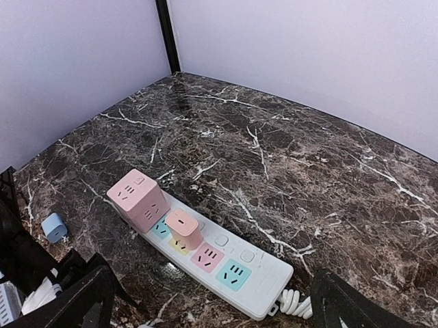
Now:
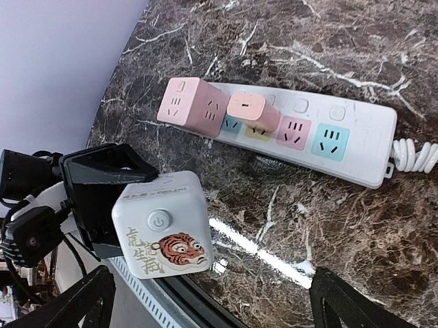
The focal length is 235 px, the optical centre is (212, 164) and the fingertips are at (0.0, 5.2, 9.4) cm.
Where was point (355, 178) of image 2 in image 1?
[243, 307]
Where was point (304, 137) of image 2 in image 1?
[214, 264]
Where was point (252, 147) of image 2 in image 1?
[169, 254]
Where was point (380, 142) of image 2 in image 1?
[273, 287]
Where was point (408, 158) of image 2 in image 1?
[291, 304]
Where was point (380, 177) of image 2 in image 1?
[264, 312]
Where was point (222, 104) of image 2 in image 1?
[161, 210]
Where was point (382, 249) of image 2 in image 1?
out of view
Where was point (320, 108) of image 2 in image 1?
[235, 248]
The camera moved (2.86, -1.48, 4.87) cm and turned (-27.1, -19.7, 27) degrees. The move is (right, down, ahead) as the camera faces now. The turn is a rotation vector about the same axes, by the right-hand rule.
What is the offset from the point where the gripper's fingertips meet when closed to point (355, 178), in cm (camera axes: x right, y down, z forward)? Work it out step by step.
In image 1: (243, 307)
Lens distortion: too large to triangulate
Depth ≈ 19.0 cm
Right of the camera ≈ 13.2 cm
Down from the camera ≈ 1.3 cm
From the fingertips = (right, down, depth) - fingertips = (13.2, 1.3, 19.0) - (0.0, 5.2, 9.4) = (13.2, -3.9, 9.6) cm
Between the fingers? no
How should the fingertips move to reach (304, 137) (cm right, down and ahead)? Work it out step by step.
In image 1: (214, 264)
Lens distortion: too large to triangulate
Depth ≈ 22.8 cm
Right of the camera ≈ 9.5 cm
Down from the camera ≈ -2.8 cm
From the fingertips = (right, down, depth) - fingertips = (9.5, -2.8, 22.8) - (0.0, 5.2, 9.4) = (9.5, -8.0, 13.4) cm
Between the fingers? no
